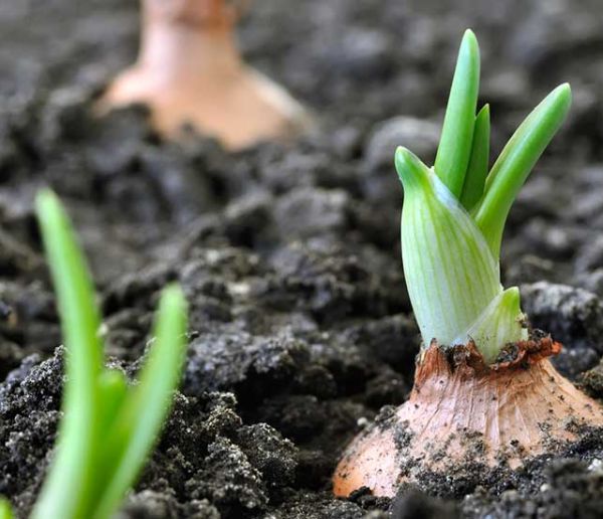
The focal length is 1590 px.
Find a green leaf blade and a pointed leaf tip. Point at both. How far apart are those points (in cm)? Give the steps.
Green leaf blade: pixel (519, 164), depth ≈ 27.7 cm
Pointed leaf tip: pixel (460, 116), depth ≈ 27.4 cm
Difference across the image ≈ 1.3 cm
Depth difference = 27.7 − 27.4 = 0.3 cm
Total distance = √(difference across the image² + depth difference²) = √(1.3² + 0.3²) = 1.3 cm
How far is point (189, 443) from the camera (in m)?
0.281
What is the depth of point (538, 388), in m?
0.287
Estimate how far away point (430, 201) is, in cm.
27.8
